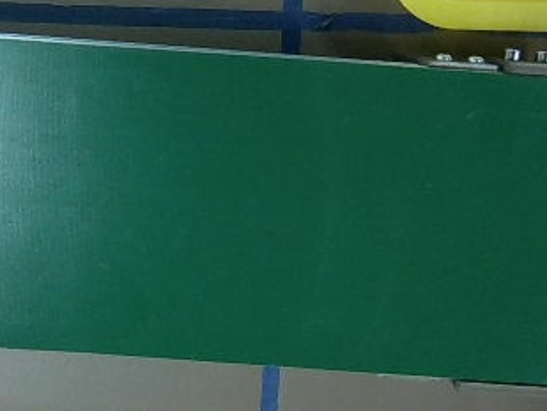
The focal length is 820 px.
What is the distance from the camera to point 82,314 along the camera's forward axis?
0.39 meters

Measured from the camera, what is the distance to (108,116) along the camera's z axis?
36.6 centimetres

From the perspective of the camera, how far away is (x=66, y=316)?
390 millimetres

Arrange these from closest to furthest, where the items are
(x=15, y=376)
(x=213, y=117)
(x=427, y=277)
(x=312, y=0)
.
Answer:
(x=213, y=117) → (x=427, y=277) → (x=312, y=0) → (x=15, y=376)

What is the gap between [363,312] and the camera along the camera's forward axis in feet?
1.30

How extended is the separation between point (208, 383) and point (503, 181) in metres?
0.21

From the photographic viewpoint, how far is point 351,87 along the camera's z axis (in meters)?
0.37

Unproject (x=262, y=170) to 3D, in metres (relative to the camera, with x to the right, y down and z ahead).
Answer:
(-0.005, -0.016, 0.377)

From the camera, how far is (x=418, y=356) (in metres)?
0.40

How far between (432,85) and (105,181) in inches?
6.05

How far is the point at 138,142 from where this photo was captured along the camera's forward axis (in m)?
0.37

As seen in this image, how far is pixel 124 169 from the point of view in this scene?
1.224 feet

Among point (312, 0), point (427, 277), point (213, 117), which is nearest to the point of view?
point (213, 117)

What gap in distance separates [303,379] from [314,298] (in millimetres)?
105

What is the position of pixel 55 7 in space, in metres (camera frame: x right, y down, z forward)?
(-0.113, -0.103, 0.422)

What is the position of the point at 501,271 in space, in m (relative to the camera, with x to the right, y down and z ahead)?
(0.107, 0.031, 0.396)

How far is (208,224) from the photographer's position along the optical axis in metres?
0.38

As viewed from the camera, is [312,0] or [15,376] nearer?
[312,0]

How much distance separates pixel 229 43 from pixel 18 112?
121 mm

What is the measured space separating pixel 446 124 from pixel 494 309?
9.3 centimetres

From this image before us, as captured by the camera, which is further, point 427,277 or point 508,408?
point 508,408

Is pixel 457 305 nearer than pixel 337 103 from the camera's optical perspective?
No

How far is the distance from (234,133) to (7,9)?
14.8cm
